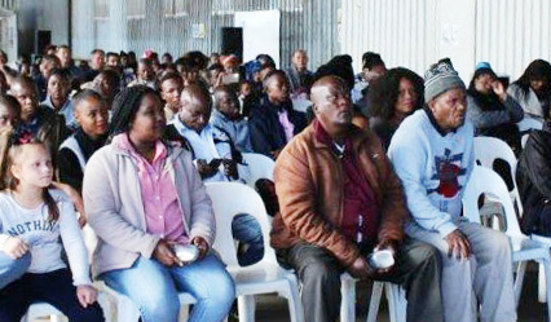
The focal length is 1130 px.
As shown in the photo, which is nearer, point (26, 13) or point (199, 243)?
point (199, 243)

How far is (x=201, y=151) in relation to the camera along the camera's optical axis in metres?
6.06

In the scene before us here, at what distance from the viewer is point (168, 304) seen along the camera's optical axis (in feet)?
14.4

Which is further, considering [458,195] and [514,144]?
[514,144]

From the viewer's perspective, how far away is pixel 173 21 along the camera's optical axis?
771 inches

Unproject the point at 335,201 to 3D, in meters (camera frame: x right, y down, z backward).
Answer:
(0.26, 0.17, -4.79)

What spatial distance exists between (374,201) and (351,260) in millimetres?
368

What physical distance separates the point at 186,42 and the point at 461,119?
14304 millimetres

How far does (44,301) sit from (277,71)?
11.4 ft

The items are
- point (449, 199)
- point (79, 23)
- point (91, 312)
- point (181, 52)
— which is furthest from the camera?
point (79, 23)

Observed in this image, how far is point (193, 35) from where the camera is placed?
1886 centimetres

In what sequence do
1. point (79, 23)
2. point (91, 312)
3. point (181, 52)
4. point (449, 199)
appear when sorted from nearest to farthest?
point (91, 312), point (449, 199), point (181, 52), point (79, 23)

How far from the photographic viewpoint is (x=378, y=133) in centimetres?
598

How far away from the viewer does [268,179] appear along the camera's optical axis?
239 inches

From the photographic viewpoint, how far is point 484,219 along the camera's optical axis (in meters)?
6.93

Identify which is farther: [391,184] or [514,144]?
[514,144]

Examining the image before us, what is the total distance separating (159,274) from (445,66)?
189 centimetres

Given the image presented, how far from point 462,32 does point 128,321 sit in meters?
8.27

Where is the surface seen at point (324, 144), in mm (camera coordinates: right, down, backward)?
(207, -72, -4808)

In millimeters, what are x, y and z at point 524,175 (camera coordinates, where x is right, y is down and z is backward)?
(1226, 70, -5525)

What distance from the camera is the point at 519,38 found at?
1126 cm

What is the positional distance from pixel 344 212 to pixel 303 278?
395 millimetres

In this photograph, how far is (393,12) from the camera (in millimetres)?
13162
